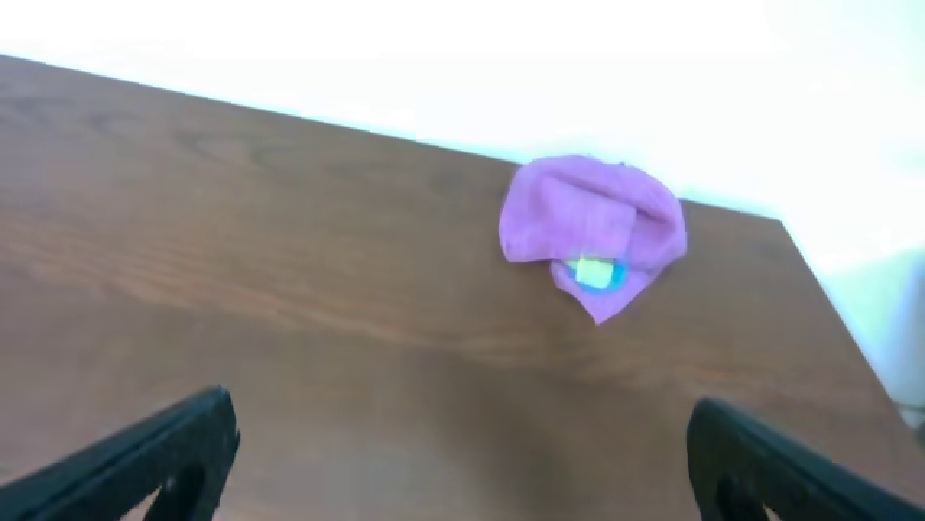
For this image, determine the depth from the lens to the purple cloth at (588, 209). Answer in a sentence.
From the lens, the purple cloth at (588, 209) is about 53.7 cm away.
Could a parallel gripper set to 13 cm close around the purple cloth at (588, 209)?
no
